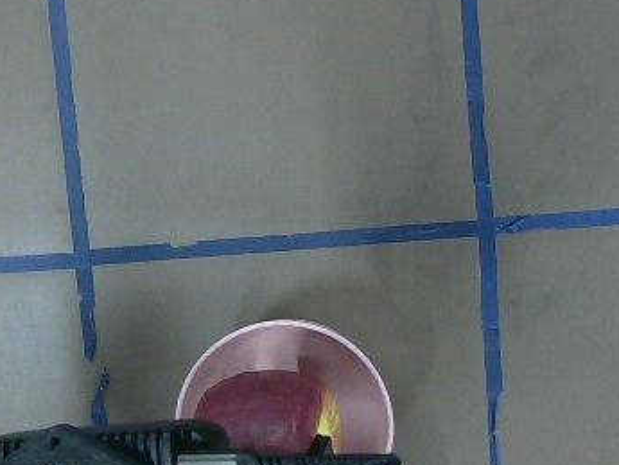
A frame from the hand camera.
<question>need distance pixel <270, 56> to pixel <216, 280>
Measure in centimeters.</question>
<answer>13.8</answer>
<question>In this picture, how far from the camera is pixel <216, 280>? Measure in centimeters.</question>
<answer>50.8</answer>
<question>Is it more than 30 cm from the camera to pixel <460, 196>?</question>
<answer>Yes</answer>
<question>Give me the depth of pixel <361, 218>. Measure in centimeters.</question>
<answer>49.6</answer>
<question>How far away does pixel <309, 148> sit from the point where this was shot? Measure in centimeters.</question>
<answer>49.4</answer>
<question>Tell me the distance from the camera to pixel <435, 17>. Measure in centimeters.</question>
<answer>47.8</answer>
<question>what depth is pixel <34, 209> at
Measure in centimeters.</question>
<answer>51.3</answer>
